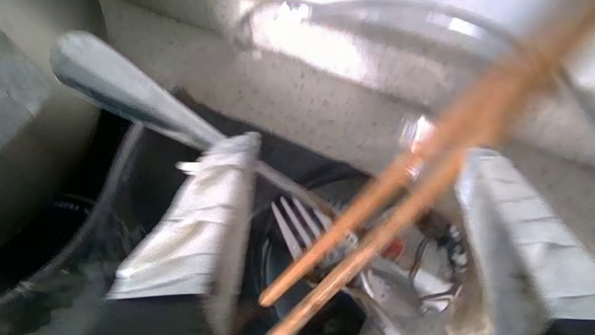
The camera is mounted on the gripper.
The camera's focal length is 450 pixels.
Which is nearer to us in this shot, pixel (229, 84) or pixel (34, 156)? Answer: Pixel (34, 156)
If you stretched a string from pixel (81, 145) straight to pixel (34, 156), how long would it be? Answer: 31 millimeters
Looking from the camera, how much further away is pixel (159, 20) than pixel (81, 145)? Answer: 72 millimeters
